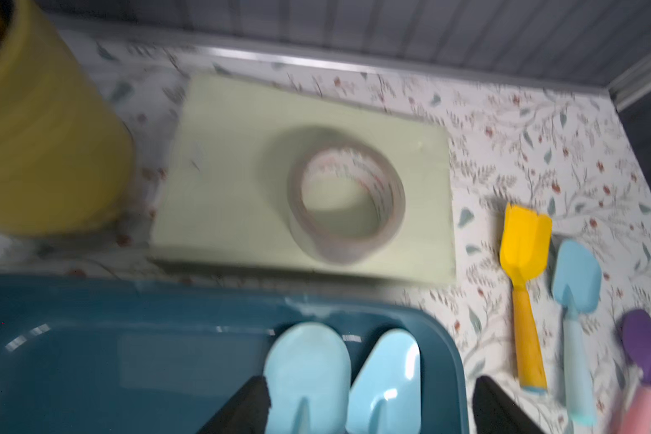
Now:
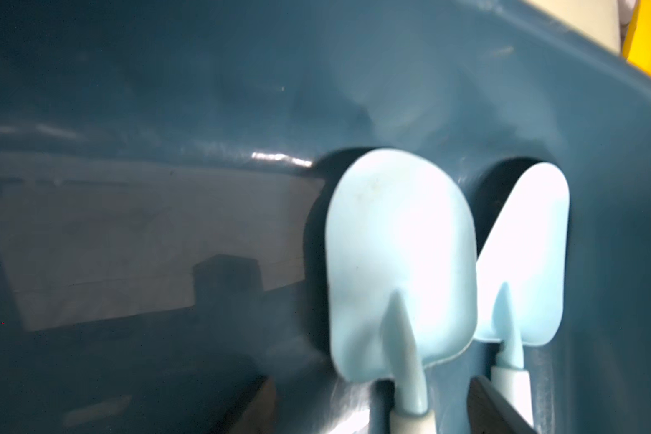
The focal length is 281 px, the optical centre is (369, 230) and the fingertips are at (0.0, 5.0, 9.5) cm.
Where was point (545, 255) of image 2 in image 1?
[406, 386]
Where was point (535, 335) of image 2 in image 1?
out of view
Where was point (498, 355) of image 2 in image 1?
out of view
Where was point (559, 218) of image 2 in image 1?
[412, 364]
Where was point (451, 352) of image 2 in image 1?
out of view
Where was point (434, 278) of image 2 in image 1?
[326, 393]
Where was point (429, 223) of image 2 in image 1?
[325, 362]
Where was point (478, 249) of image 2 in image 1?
[352, 380]
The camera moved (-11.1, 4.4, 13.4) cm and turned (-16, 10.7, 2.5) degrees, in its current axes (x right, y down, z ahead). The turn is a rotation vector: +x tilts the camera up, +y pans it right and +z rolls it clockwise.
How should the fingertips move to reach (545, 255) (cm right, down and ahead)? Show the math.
In image 1: (406, 386)
Lens distortion: small
Without the rotation = (406, 386) rotated by (16, -10.7, -2.5) degrees = (356, 294)
Shift in x = 356 − 545 = -189 px
Pixels from centre = 356 − 369 = -13 px
Depth = (focal length × move right − pixels from centre × move ahead) ÷ shift = (281 × (-11.1) − (-13) × 13.4) ÷ (-189) = (-3119.1 − (-174.2)) ÷ (-189) = -2944.9 ÷ (-189) = 15.6 cm
Right of the camera = (x − centre x) × depth ÷ focal length = (545 − 369) × 15.6 ÷ 281 = 9.8 cm
Down from the camera = (y − centre y) × depth ÷ focal length = (255 − 230) × 15.6 ÷ 281 = 1.4 cm
From the fingertips = (right, down, depth) − fingertips = (9.8, 1.4, 15.6) − (0.0, 5.0, 9.5) = (9.8, -3.6, 6.1) cm
Between the fingers? no
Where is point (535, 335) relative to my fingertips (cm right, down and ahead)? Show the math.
In image 1: out of view, so can't triangulate
Estimated depth ≈ 15.6 cm
Right of the camera ≈ 9.2 cm
Down from the camera ≈ 5.5 cm
From the fingertips = (right, down, depth) − fingertips = (9.2, 5.5, 15.6) − (0.0, 5.0, 9.5) = (9.2, 0.5, 6.1) cm
Between the fingers? no
